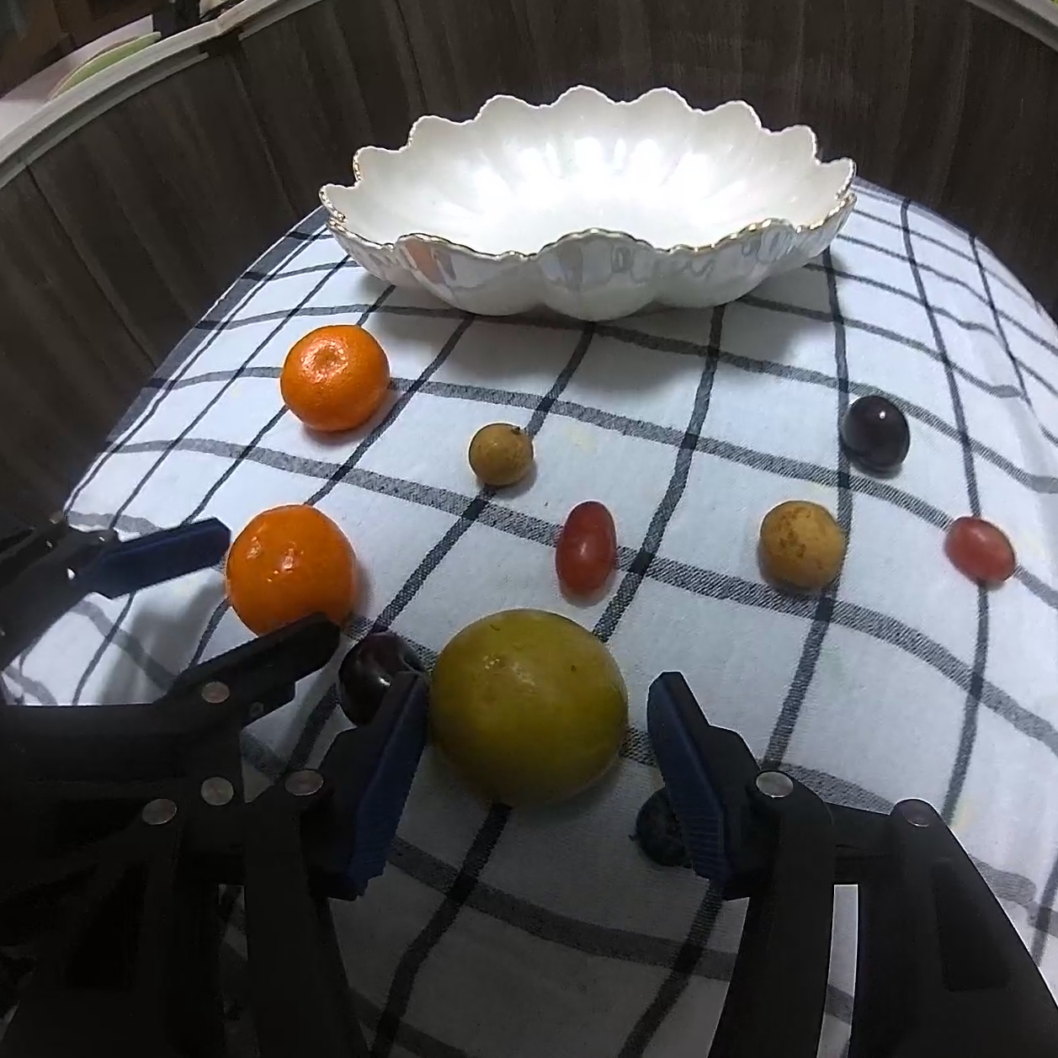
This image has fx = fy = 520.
[request] Would a block dropped immediately to the image-right of the blueberry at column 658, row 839 crowd the space between the blueberry and the smaller mandarin at column 336, row 372?
[reply] No
[request] With equal real widths, which would appear narrower in the image: the smaller mandarin at column 336, row 372 or the blueberry?
[reply] The smaller mandarin
[request] If someone looks at a mirrored copy of this photo, which side, right or left, should they search for the smaller mandarin at column 336, row 372?
[reply] Right
